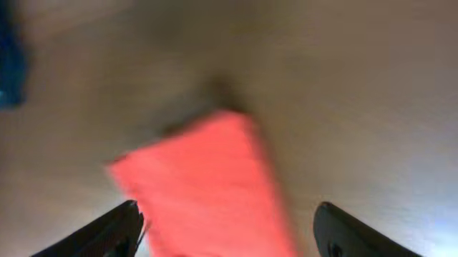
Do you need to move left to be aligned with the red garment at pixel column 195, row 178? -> yep
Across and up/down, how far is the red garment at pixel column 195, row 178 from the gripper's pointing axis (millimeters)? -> Shift 42 millimeters to the left and 111 millimeters down.
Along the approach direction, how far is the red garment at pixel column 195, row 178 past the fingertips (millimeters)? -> I'd say 171 millimeters.
